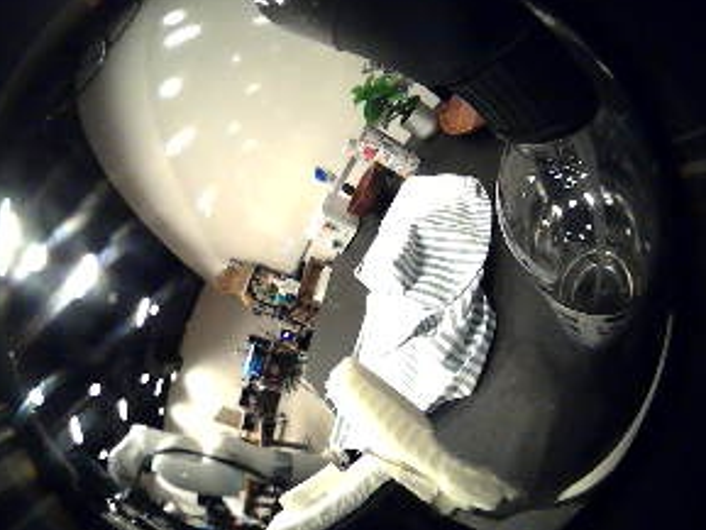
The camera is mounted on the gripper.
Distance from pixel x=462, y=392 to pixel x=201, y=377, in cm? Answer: Approximately 689.0 centimetres.
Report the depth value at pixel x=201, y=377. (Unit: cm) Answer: 390.6 centimetres or so.
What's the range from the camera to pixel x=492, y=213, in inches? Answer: The camera is 8.0 inches from pixel x=492, y=213.
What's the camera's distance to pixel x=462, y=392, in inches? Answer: It's roughly 5.4 inches from the lens.
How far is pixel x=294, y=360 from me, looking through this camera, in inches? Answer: 154.3 inches, roughly.
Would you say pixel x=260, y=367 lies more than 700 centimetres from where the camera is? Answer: No
